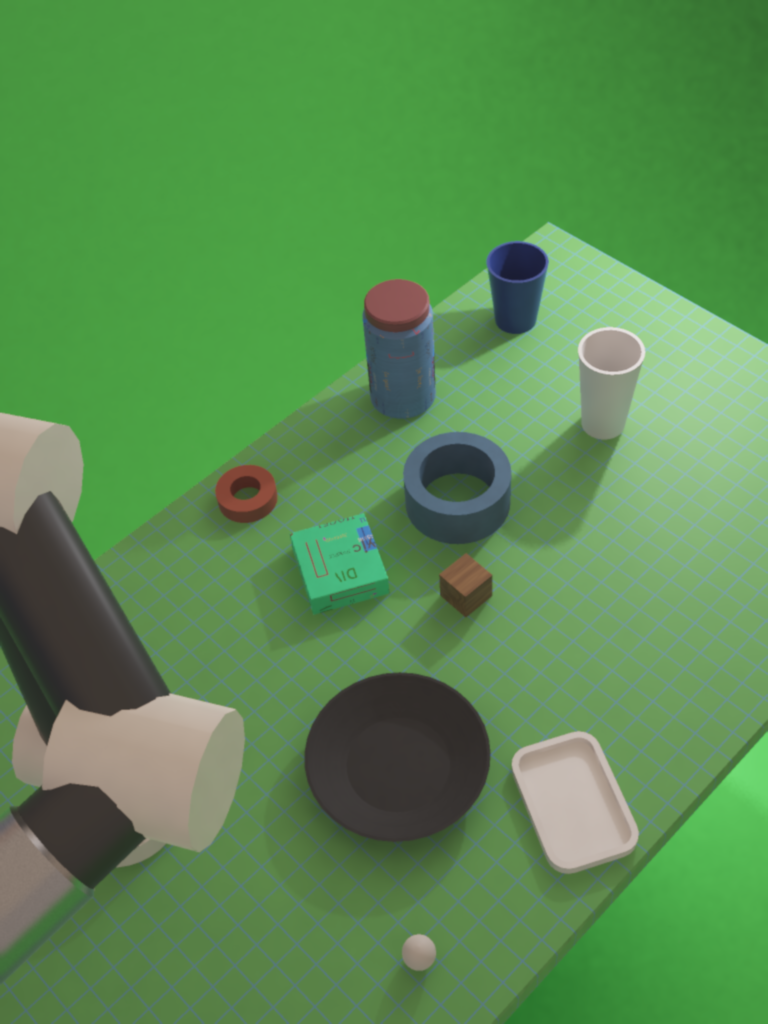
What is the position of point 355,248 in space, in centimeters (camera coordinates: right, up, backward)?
(-5.7, 53.0, -254.2)

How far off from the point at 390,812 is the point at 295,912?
0.116 metres

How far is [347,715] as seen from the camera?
1.141m

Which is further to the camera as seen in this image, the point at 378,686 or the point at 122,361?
the point at 122,361

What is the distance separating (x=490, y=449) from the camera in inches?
50.39

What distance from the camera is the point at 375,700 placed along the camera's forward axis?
1.150m

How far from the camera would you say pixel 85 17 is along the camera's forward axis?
10.296 ft

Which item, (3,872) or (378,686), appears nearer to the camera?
(3,872)

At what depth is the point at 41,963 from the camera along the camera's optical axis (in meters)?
1.033

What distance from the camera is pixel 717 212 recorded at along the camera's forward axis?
100.11 inches

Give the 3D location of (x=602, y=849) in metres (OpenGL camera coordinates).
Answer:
(0.184, -0.284, -1.061)

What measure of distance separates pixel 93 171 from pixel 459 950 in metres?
2.162

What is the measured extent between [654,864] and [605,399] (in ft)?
2.465

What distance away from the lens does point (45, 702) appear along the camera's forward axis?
0.916m

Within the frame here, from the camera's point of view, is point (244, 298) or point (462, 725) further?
point (244, 298)

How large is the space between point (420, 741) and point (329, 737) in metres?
0.082

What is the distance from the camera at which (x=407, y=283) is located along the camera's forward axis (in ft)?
4.254

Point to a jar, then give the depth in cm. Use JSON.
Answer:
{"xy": [399, 348], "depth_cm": 128.6}

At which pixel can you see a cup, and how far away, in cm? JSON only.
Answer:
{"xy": [516, 296], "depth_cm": 139.2}
